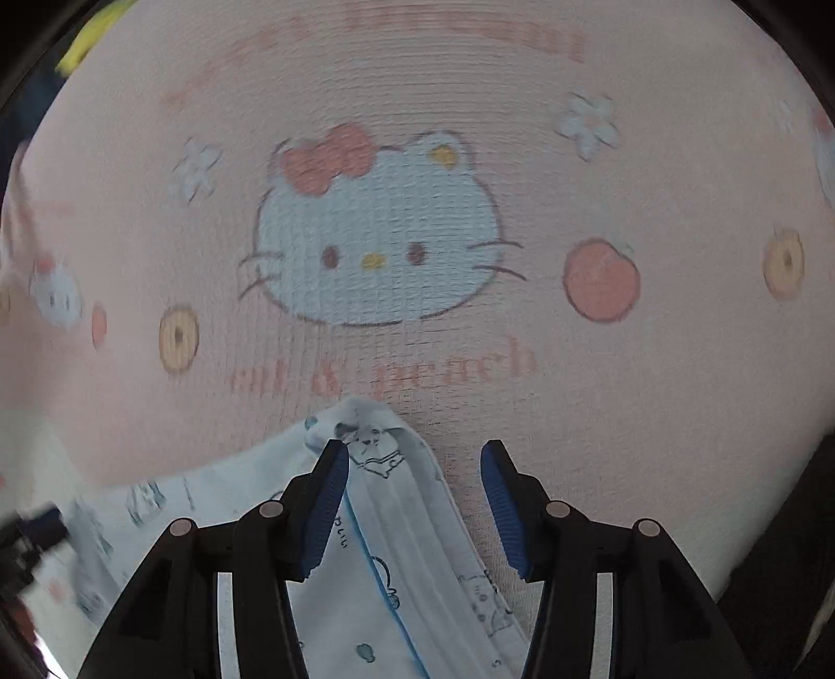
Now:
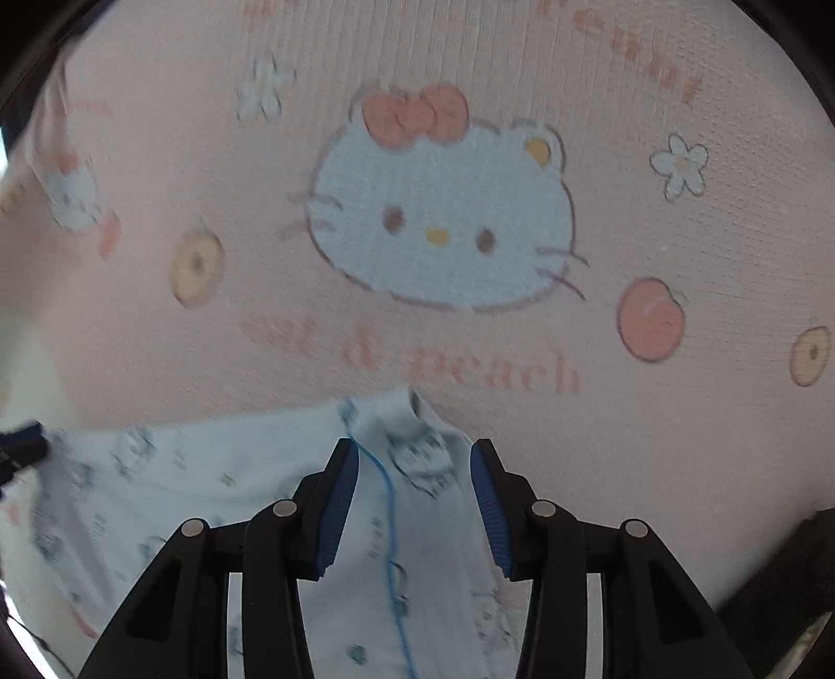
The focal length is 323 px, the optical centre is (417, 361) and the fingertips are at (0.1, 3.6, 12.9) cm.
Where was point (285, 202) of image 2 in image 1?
[237, 266]
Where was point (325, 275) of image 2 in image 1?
[284, 321]
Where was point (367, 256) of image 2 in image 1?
[316, 296]
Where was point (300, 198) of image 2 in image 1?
[248, 259]
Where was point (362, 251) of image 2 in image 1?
[311, 292]
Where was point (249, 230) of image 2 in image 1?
[208, 297]
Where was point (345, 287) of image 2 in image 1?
[303, 328]
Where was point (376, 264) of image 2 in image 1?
[324, 300]
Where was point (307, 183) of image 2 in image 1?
[250, 245]
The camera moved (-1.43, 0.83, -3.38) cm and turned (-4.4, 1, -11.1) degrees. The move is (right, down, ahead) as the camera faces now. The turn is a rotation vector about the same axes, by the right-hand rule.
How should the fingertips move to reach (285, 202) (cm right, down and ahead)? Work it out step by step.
Match in image 1: (237, 266)
Lens distortion: too large to triangulate
Estimated depth ≈ 24.9 cm
Right of the camera ≈ -11.9 cm
Down from the camera ≈ -14.4 cm
Offset = (right, down, depth) - fingertips = (-11.9, -14.4, 24.9) - (0.1, 3.6, 12.9) = (-12.0, -18.0, 12.0) cm
Between the fingers? no
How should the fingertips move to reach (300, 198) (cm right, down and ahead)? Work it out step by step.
Match in image 1: (248, 259)
Lens distortion: too large to triangulate
Estimated depth ≈ 25.0 cm
Right of the camera ≈ -10.5 cm
Down from the camera ≈ -14.7 cm
Offset = (right, down, depth) - fingertips = (-10.5, -14.7, 25.0) - (0.1, 3.6, 12.9) = (-10.6, -18.3, 12.1) cm
Between the fingers? no
